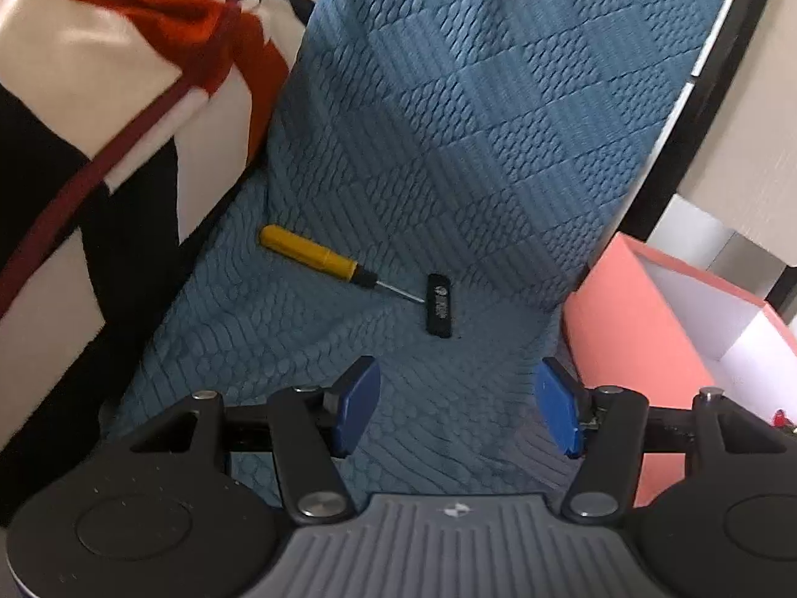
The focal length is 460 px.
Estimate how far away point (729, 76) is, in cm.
40.7
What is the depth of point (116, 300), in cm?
21.1
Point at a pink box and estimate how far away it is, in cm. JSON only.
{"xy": [652, 324], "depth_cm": 37.6}
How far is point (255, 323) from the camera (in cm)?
32.3
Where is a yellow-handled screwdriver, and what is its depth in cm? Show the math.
Location: (276, 238)
Endpoints: (260, 231), (422, 304)
Size in the image = sqrt((422 - 260)^2 + (304 - 231)^2) = 178 px
Physical size: about 16.6 cm
Depth = focal length * physical size / size in the image = 460 * 16.6 / 178 = 42.9 cm
